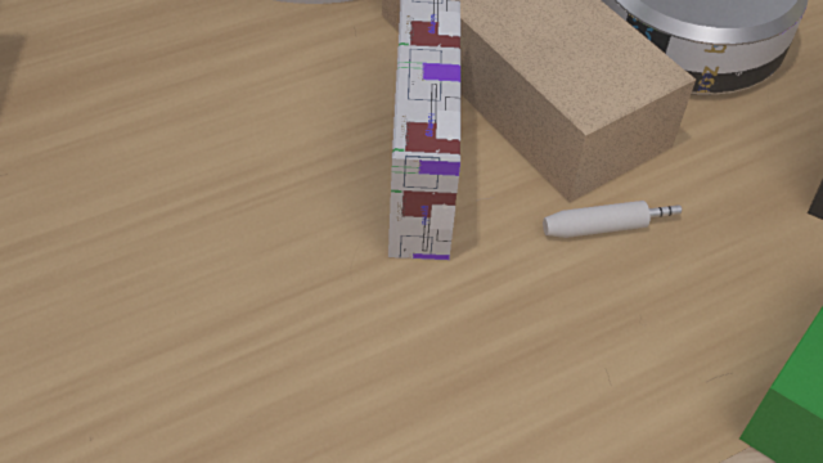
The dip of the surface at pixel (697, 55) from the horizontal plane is 90 degrees.
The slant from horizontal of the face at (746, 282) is 0 degrees.
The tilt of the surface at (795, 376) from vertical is 90 degrees.
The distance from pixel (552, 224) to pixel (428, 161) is 2.5 in.
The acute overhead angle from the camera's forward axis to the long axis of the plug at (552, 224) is 76 degrees.
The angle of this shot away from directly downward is 39 degrees.
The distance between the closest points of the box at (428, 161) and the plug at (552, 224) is 1.3 in.
